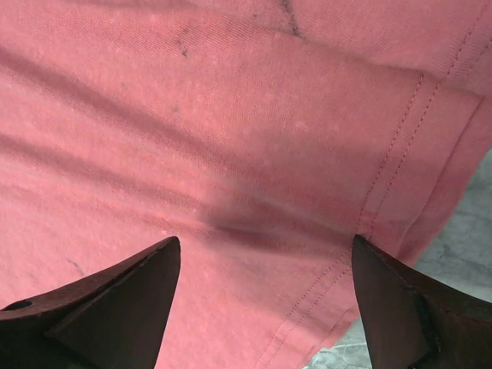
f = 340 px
**Report fingertip-to-cloth at pixel 263,132 range. No need to be exact.**
5 centimeters.

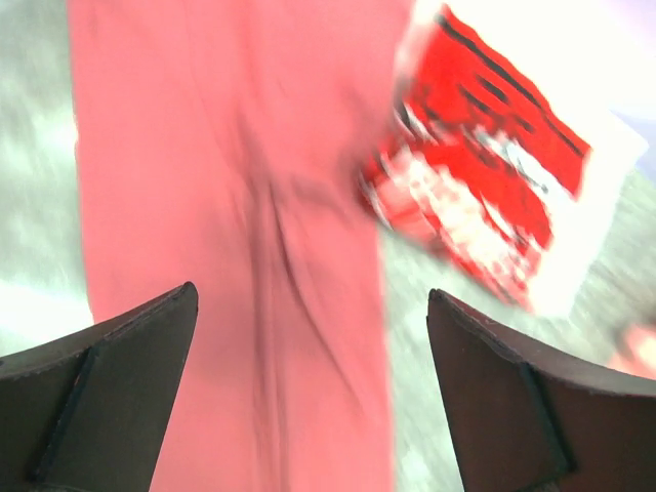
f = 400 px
**Report fingertip-to-cloth at pixel 229,115 range. No need to be exact.**
20 centimeters.

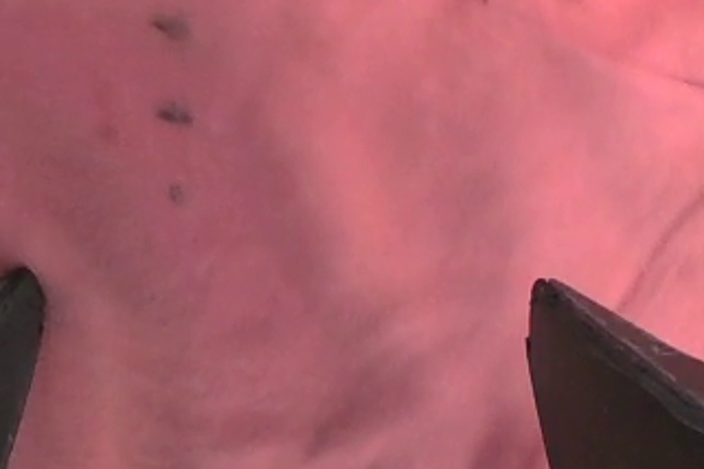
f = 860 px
**Report fingertip-to-cloth at pixel 284,106 range. No need to be exact.**
3 centimeters.

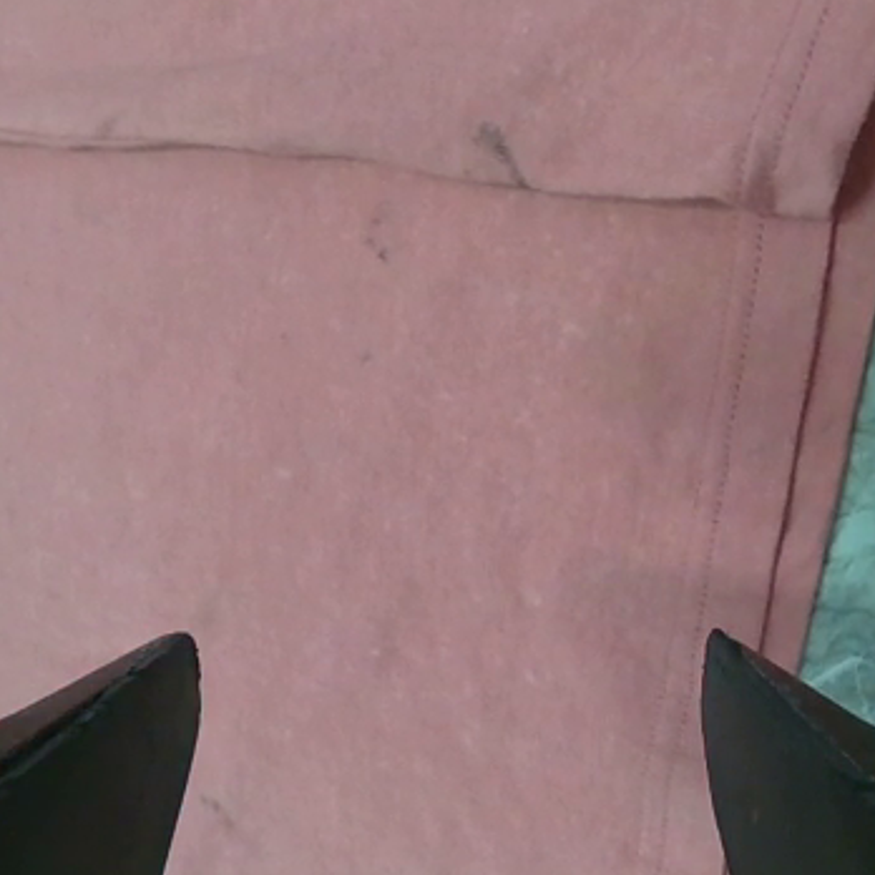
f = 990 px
**Report fingertip-to-cloth at pixel 451,411 range. No need to be exact.**
11 centimeters.

